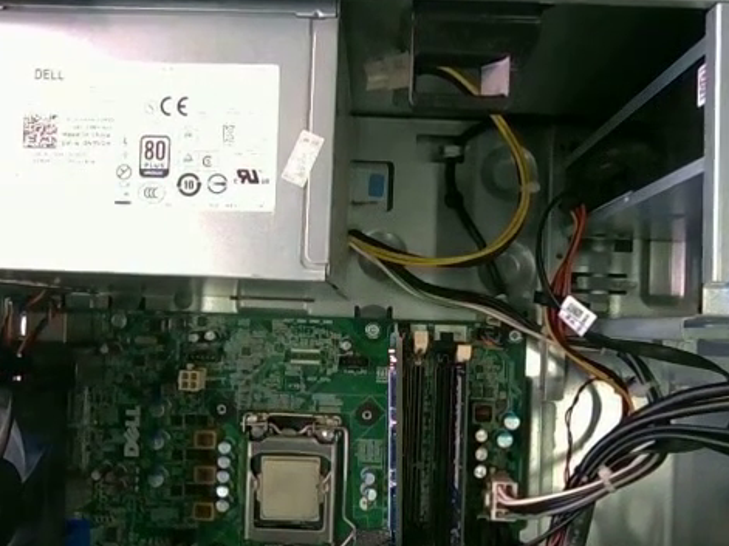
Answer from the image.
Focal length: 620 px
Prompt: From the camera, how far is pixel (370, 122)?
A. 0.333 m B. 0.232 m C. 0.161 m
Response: A

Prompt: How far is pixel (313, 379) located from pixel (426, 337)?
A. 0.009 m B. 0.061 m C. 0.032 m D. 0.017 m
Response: B

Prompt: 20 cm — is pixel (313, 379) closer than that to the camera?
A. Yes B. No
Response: B

